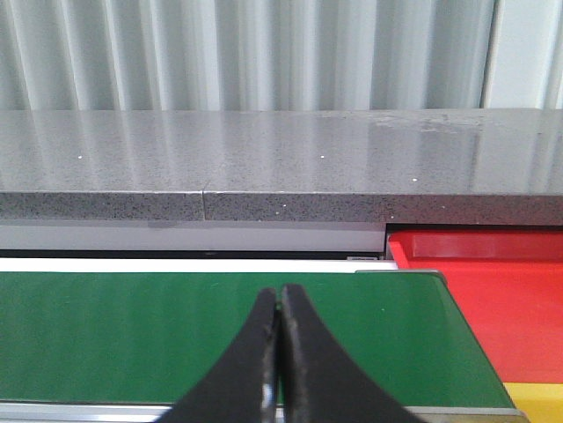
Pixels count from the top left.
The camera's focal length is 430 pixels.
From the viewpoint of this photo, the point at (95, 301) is 35.5 cm away.
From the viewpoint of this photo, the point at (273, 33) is 94.9 cm away.
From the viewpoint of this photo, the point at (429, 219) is 51.6 cm away.
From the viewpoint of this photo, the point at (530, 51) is 91.2 cm away.
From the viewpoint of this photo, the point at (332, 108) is 99.2 cm away.
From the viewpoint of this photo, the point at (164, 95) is 98.5 cm away.
